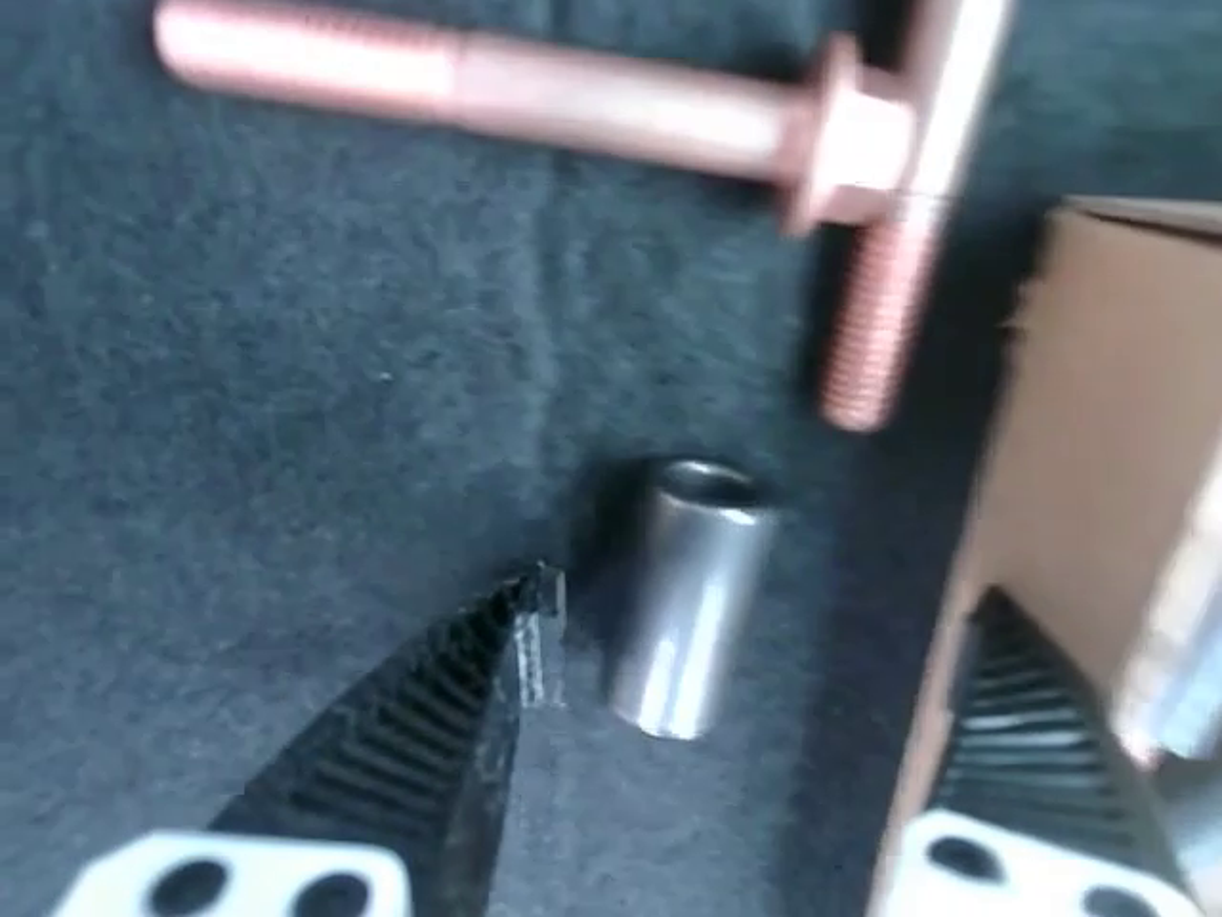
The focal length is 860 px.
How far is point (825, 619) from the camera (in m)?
0.14
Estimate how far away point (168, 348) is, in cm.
11.0
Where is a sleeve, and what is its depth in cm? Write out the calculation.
Pixel: (690, 593)
Endpoints: (637, 728), (721, 464)
Apparent size = sqrt((721 - 637)^2 + (728 - 464)^2) = 277 px
Actual size: about 4.1 cm
Depth = focal length * actual size / apparent size = 860 * 4.1 / 277 = 12.7 cm
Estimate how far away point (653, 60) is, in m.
0.10
